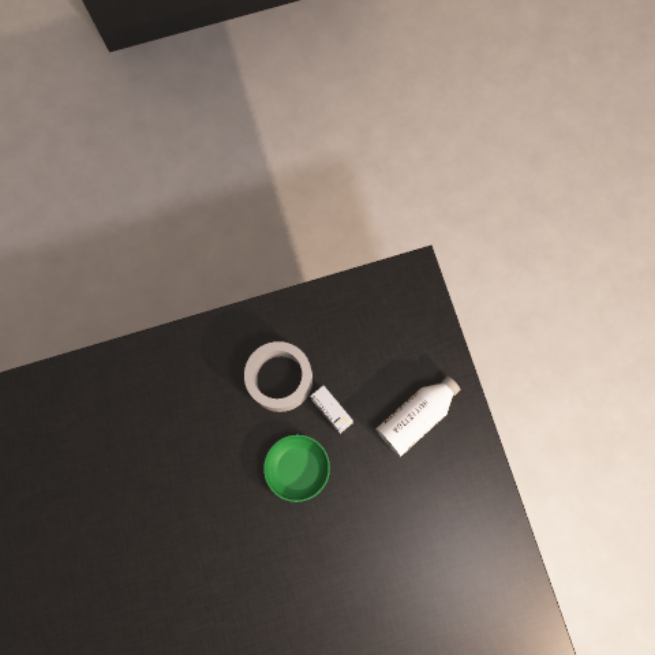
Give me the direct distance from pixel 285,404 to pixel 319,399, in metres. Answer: 0.053
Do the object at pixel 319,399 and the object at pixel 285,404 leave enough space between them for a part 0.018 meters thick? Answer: No
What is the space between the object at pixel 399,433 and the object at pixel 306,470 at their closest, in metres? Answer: 0.085
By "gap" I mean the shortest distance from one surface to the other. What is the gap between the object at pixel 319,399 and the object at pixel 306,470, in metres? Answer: 0.034
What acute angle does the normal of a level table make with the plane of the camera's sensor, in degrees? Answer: 77
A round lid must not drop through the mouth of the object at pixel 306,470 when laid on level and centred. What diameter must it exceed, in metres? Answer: 0.097
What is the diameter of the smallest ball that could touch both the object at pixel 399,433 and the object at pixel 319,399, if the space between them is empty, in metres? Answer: 0.038
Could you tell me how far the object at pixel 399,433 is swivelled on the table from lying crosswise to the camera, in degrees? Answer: 41
